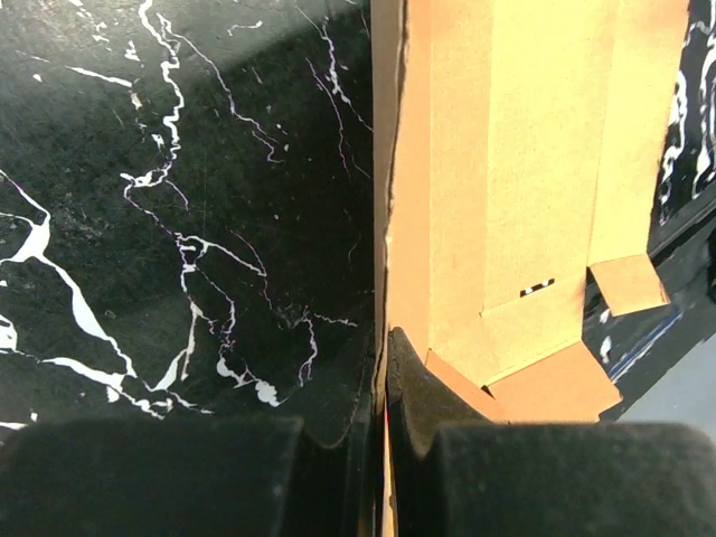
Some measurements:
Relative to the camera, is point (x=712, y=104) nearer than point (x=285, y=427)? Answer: nope
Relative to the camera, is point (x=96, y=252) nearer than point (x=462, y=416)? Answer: nope
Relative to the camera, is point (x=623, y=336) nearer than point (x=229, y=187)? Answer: nope
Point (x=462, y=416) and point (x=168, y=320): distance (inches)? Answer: 6
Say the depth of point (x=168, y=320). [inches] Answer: 8
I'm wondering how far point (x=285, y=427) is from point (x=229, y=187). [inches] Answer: 7
